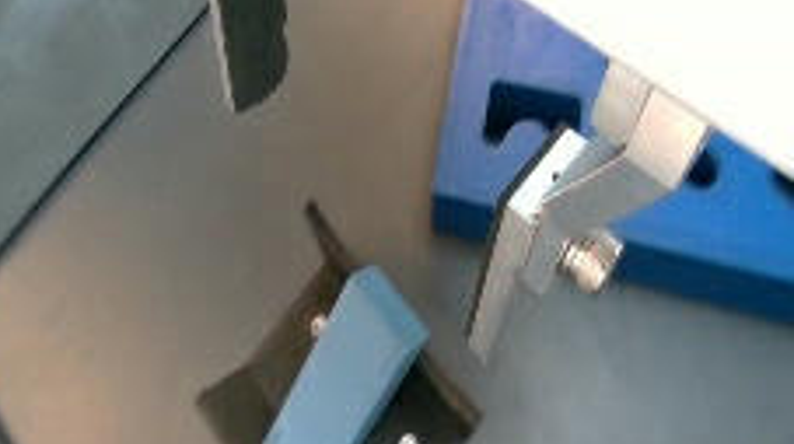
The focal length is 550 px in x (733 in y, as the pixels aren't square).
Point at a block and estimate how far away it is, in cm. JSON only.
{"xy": [369, 340], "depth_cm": 26.2}
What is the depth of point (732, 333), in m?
0.31
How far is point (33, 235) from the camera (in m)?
0.40
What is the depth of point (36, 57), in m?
0.37
